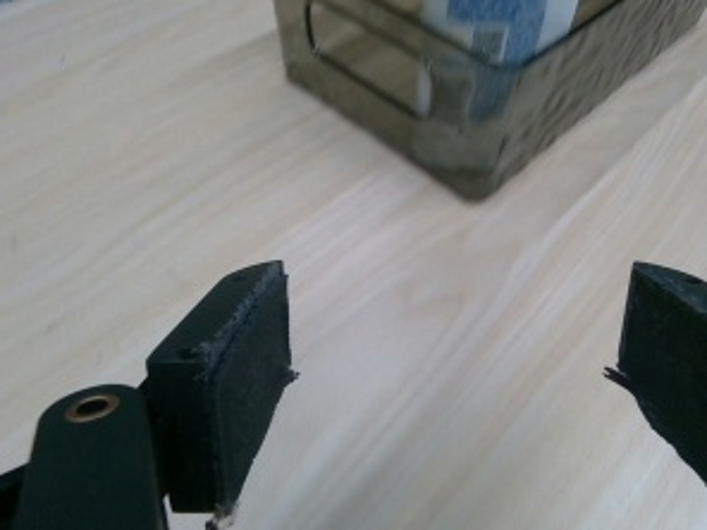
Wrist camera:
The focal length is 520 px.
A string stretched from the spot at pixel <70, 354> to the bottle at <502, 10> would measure 21 centimetres.
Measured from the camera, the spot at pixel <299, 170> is 27 centimetres away.
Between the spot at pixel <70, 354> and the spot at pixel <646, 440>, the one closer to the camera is the spot at pixel <646, 440>.
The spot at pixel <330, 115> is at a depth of 29 centimetres.
